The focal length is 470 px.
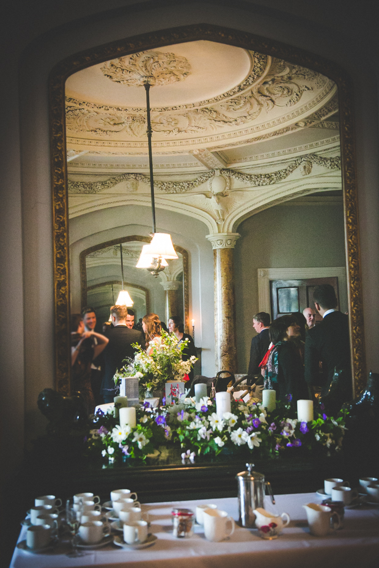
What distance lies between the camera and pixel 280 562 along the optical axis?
1.73 m

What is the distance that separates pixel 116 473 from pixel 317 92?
2.83 metres

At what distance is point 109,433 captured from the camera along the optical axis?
2496mm

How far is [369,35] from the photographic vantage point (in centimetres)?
280

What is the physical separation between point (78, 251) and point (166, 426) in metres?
1.15

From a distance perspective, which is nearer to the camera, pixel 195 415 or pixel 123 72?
pixel 195 415

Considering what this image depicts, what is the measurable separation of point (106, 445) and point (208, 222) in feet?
6.07

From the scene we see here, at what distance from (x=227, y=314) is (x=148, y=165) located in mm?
1285

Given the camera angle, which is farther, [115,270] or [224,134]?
[224,134]

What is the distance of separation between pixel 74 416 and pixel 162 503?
643 mm

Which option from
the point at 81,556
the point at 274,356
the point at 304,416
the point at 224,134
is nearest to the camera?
the point at 81,556

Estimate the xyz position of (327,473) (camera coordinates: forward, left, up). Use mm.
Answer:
(2426, -717, -983)

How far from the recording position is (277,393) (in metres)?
3.14

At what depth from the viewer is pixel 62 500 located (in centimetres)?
228

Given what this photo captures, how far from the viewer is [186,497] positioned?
2336 millimetres

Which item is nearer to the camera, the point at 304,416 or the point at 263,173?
the point at 304,416

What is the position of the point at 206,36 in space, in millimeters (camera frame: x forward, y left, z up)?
(2730, -102, 1441)

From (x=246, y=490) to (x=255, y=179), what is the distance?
255 cm

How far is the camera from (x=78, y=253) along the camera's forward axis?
2816 millimetres

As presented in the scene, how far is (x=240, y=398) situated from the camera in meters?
3.27

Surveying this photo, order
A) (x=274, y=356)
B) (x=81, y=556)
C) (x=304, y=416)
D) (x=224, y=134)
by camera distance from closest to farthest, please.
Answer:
(x=81, y=556), (x=304, y=416), (x=274, y=356), (x=224, y=134)

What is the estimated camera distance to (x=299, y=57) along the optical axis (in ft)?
9.32

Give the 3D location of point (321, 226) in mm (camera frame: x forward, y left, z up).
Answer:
(3381, -951, 412)
